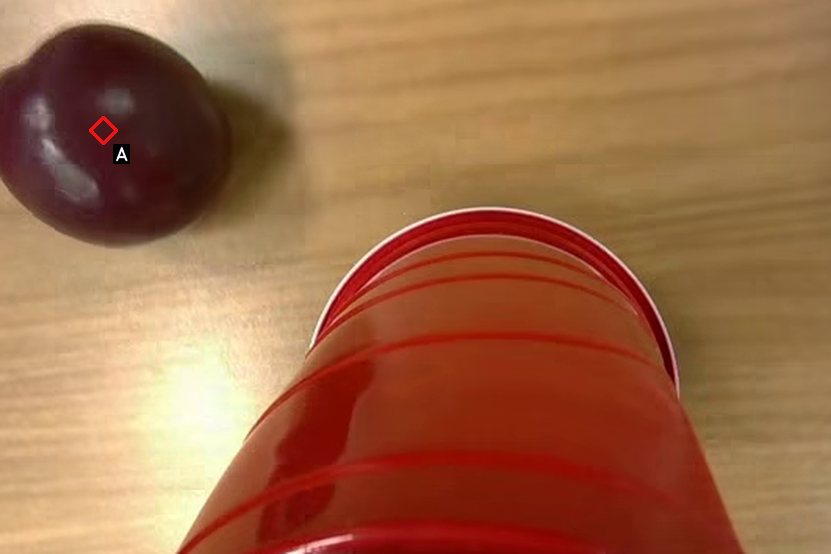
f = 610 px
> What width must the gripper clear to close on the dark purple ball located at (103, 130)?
5.3 cm.
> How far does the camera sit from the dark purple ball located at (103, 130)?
13.5 cm.
